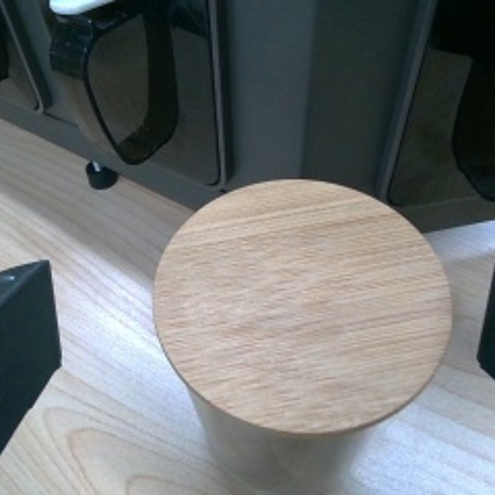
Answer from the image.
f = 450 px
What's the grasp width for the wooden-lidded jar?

63 mm

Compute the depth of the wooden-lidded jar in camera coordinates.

97 mm

